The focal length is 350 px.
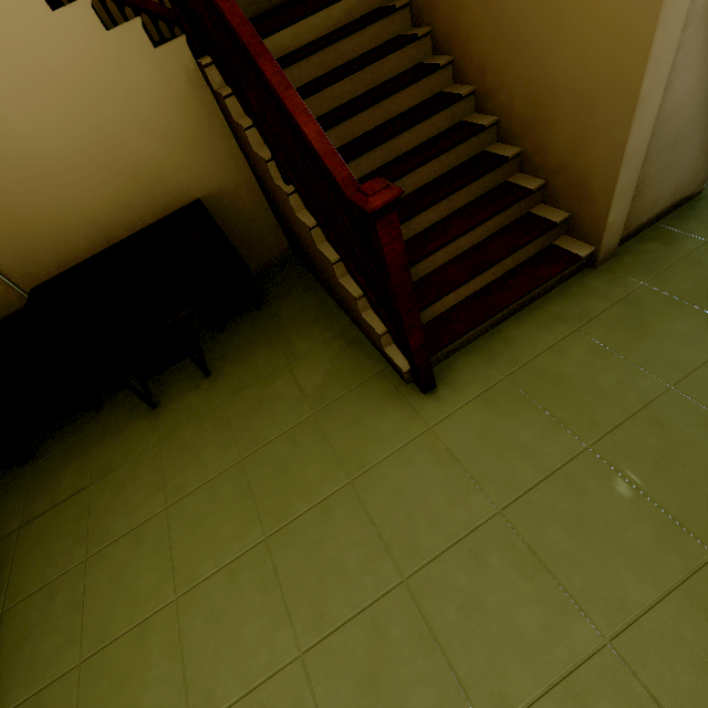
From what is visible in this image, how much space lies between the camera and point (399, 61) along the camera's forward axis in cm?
233

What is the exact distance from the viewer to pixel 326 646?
1.42m

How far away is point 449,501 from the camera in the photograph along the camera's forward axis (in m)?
1.62

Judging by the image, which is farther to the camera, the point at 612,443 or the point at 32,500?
the point at 32,500

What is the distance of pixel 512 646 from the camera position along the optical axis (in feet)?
4.12

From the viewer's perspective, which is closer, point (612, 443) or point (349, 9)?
point (612, 443)

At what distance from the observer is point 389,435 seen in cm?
191

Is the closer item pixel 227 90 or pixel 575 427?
pixel 575 427

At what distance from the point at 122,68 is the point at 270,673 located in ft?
10.9

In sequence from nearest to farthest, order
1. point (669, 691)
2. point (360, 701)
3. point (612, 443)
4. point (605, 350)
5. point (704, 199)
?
point (669, 691) < point (360, 701) < point (612, 443) < point (605, 350) < point (704, 199)

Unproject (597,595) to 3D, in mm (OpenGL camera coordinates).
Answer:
(877, -870, -1273)

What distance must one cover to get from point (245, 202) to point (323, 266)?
1175 millimetres

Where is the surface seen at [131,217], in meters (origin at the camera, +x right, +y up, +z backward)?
(-1.68, 1.03, -2.67)

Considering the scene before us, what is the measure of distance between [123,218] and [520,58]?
278 centimetres

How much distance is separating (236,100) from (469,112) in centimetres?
151

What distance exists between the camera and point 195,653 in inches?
60.6

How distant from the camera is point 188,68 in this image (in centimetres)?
233

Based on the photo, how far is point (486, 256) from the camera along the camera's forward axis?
2.12m

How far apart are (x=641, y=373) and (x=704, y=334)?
384mm

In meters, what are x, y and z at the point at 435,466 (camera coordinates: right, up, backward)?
(0.40, -0.55, -1.74)

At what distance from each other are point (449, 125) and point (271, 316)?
6.09 feet

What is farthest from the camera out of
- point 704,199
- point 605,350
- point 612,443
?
point 704,199

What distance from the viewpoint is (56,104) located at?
7.08 feet
